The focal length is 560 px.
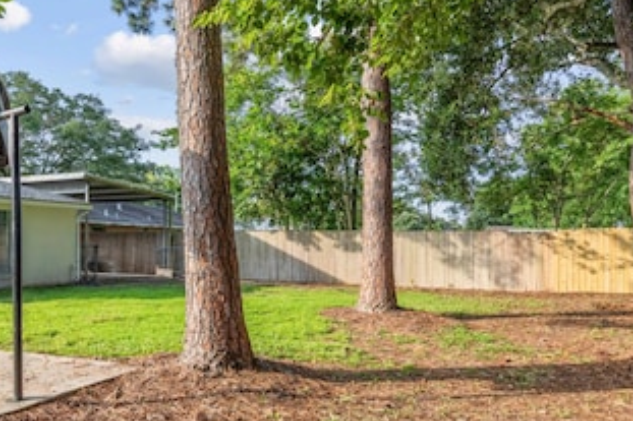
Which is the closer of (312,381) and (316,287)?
(312,381)

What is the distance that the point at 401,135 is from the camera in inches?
724

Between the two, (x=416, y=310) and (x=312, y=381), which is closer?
(x=312, y=381)

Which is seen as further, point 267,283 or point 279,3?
point 267,283

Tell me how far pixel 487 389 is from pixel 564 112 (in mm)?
9046

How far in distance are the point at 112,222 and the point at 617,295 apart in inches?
604

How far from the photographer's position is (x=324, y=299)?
10992 mm

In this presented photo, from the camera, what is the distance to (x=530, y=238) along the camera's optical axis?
14.4 metres

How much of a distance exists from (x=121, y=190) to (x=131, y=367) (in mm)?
11584

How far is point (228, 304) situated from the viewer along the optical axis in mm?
4141

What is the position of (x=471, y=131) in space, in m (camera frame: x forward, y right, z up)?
(12.31, 3.06, 1.61)

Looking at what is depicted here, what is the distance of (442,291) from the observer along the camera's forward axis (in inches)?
541

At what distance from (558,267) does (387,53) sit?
10591 millimetres

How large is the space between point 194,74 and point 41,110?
31.1 meters

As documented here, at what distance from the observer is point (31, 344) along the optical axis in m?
5.40

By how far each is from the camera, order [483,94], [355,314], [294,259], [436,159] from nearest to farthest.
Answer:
[355,314] < [483,94] < [436,159] < [294,259]

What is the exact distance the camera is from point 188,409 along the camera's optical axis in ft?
11.1

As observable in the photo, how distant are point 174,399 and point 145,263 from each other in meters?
18.9

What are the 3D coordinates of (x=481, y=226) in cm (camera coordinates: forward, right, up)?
(3110, 827, -91)

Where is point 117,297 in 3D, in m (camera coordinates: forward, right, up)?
(10.43, -3.94, -1.73)

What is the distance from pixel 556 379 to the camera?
4.85m

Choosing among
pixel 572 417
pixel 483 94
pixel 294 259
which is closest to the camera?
pixel 572 417

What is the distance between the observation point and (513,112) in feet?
40.6
